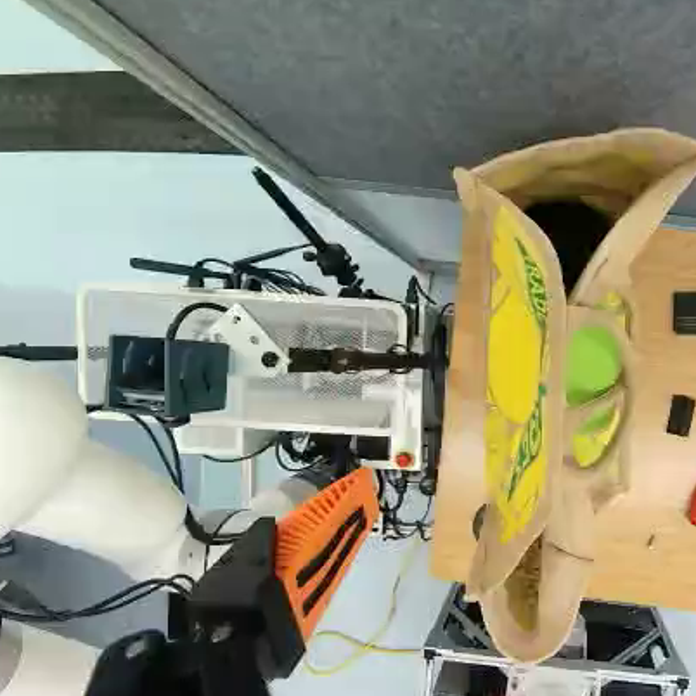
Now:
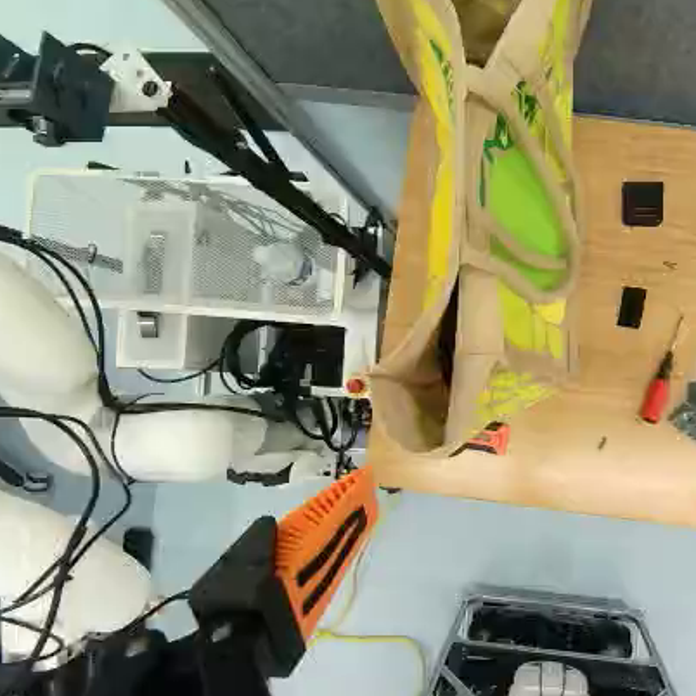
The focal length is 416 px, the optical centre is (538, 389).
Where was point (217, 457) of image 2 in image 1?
hidden
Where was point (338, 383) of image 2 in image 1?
[386, 458]
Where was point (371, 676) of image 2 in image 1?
[410, 685]
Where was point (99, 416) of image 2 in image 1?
[189, 547]
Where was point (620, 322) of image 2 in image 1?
[670, 430]
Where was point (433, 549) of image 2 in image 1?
hidden
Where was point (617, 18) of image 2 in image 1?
hidden
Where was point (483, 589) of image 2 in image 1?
hidden
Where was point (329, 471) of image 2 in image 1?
[377, 528]
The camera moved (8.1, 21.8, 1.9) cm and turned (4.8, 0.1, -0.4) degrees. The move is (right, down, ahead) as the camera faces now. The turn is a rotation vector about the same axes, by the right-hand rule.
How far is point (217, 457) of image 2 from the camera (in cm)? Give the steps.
Same point in image 1: hidden, so can't triangulate
Depth by eye ≈ 55.5 cm
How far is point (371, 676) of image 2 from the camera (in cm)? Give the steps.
Same point in image 1: (410, 685)
Lens distortion: small
With the camera's turn undone = (410, 685) rotated by (-4.8, -0.1, 0.4) degrees = (398, 740)
Disparity in y = 740 − 676 = 64 px
Pixels from centre = 740 − 389 = 351 px
Depth = (focal length × move down − pixels from centre × move ahead) ÷ disparity = (416 × 21.8 − 351 × 1.9) ÷ 64 = (9068.8 − 666.9) ÷ 64 = 8401.9 ÷ 64 = 131.3 cm
